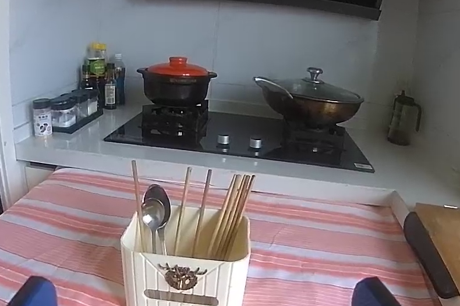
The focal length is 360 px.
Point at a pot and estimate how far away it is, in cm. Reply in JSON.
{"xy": [172, 83], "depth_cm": 104.7}
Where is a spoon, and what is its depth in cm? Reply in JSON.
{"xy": [155, 193], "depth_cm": 52.1}
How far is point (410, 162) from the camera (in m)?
1.00
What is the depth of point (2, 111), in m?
0.86
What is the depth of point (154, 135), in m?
1.05
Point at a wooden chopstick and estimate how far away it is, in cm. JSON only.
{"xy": [178, 222], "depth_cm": 53.6}
